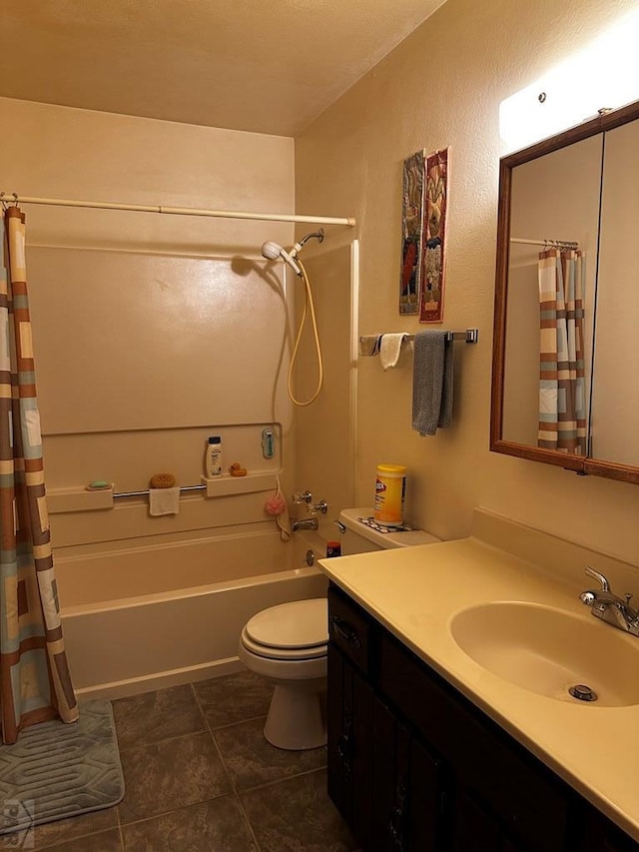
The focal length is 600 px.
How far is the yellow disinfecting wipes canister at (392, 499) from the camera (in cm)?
213.9
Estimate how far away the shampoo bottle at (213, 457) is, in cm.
311.7
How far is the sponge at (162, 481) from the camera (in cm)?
302.7
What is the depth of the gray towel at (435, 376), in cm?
189.0
